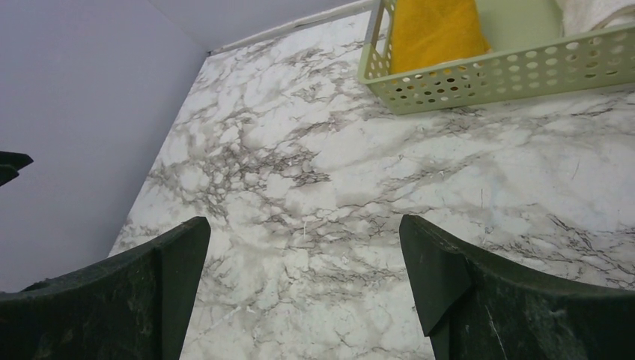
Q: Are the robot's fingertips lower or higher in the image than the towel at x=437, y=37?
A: lower
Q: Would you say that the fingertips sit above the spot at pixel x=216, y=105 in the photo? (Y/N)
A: N
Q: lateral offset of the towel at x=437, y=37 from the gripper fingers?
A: right 15.5 centimetres
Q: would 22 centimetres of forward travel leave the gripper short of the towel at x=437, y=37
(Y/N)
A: Y
